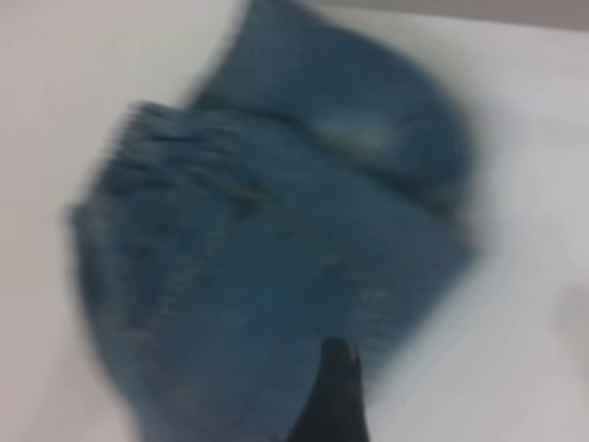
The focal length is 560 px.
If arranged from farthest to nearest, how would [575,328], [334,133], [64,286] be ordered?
[64,286], [334,133], [575,328]

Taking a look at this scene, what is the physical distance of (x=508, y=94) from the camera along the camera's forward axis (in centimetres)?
30.5

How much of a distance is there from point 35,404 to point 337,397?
1.569 feet

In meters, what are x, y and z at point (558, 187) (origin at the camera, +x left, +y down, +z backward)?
(-0.136, -0.020, -0.285)

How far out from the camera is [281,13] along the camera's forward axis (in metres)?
0.40

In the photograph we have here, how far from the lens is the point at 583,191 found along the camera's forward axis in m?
0.28

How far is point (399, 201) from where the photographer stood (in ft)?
1.05

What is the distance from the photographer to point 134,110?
19.41 inches

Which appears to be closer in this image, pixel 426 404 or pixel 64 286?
pixel 426 404

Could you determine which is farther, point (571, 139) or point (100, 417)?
point (100, 417)

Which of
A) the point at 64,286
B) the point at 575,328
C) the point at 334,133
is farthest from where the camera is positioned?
the point at 64,286

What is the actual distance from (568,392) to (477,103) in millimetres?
157

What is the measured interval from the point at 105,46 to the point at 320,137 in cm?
28.7

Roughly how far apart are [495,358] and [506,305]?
0.03 metres

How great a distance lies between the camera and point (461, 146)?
1.039 feet

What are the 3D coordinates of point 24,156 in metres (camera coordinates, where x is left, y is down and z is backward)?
(0.274, -0.073, -0.586)

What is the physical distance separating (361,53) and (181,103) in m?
0.16

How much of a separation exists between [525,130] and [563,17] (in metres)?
0.06

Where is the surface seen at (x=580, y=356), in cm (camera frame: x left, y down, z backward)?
(-13.9, 6.2, -27.0)

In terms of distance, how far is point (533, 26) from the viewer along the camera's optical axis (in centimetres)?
30.3

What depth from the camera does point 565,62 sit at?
0.29 m

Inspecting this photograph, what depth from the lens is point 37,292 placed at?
0.53 meters
